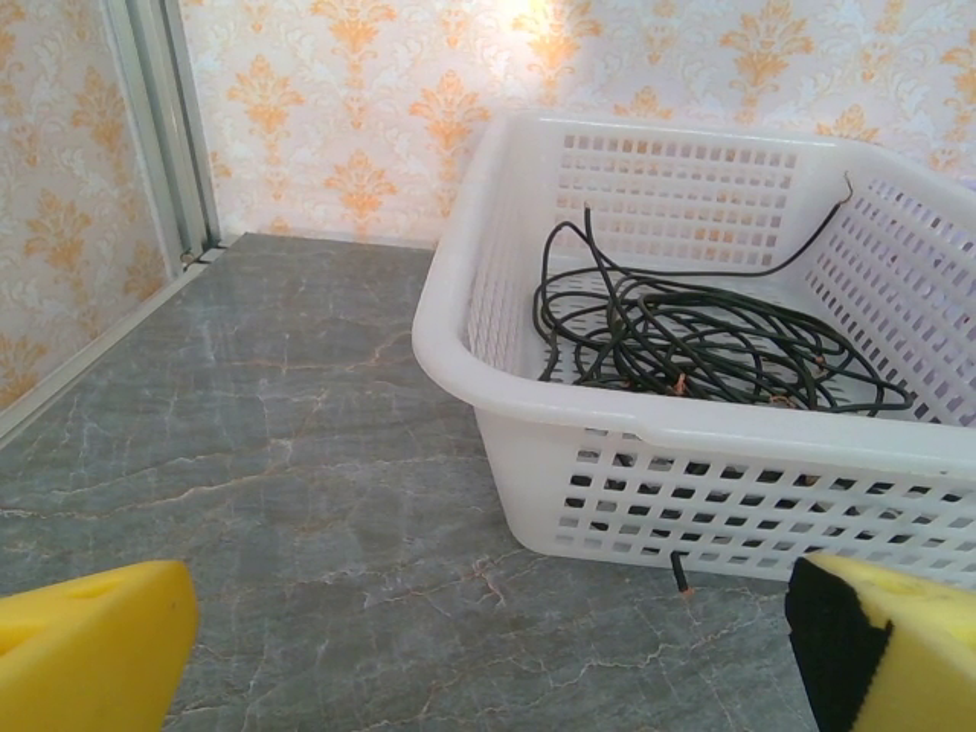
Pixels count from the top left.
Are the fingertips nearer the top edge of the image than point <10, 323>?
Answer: no
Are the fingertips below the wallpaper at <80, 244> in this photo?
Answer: yes
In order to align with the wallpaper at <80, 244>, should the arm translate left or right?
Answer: left
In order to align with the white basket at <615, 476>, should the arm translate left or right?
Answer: right
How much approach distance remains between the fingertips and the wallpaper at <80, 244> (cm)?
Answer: about 32.9 cm
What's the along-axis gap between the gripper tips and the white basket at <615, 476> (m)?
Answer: about 0.079 m
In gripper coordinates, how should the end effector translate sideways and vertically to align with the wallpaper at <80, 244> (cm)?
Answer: left: 28.0 cm, down: 2.9 cm
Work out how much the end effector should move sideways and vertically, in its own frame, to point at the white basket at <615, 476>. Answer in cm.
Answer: right: 3.8 cm, down: 3.5 cm
